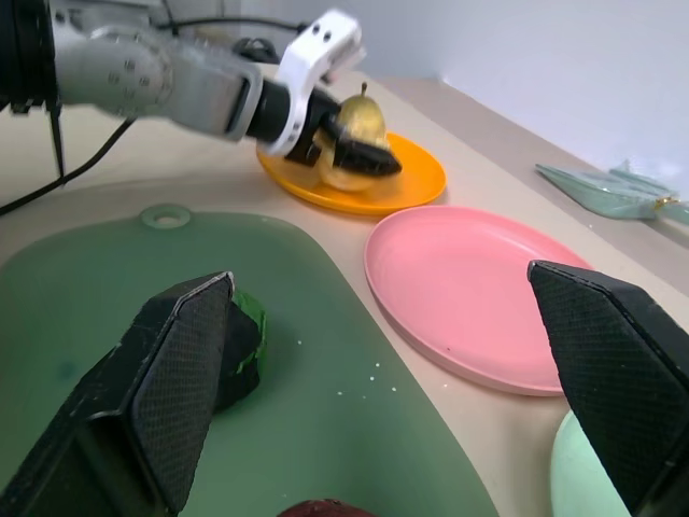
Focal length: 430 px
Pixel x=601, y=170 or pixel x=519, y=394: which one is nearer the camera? Pixel x=519, y=394
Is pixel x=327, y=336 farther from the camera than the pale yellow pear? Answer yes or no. No
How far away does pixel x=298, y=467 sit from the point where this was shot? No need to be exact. Approx. 8 inches
